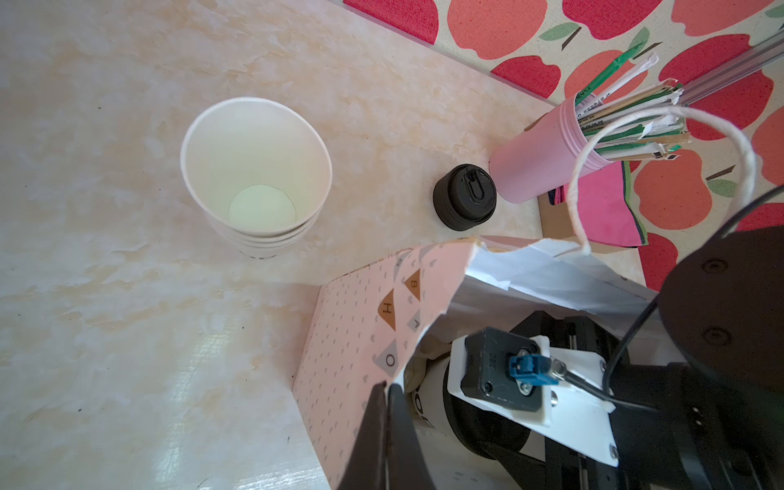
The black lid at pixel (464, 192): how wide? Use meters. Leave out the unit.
0.092
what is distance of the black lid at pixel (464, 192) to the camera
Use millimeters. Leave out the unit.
392
